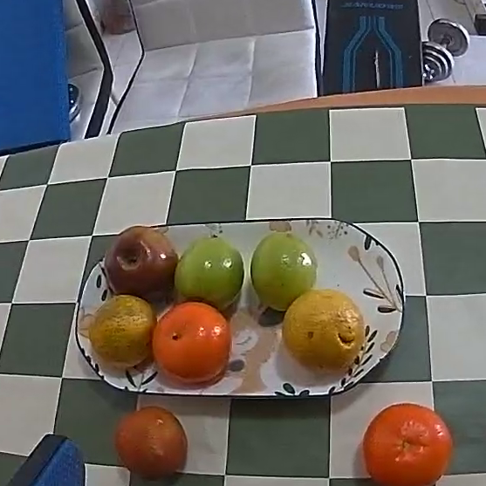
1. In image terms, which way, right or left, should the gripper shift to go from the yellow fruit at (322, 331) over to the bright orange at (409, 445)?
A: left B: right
B: right
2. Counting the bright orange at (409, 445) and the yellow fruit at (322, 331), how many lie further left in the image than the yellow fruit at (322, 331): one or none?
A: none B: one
A: none
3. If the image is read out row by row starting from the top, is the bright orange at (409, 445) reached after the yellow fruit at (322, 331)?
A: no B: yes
B: yes
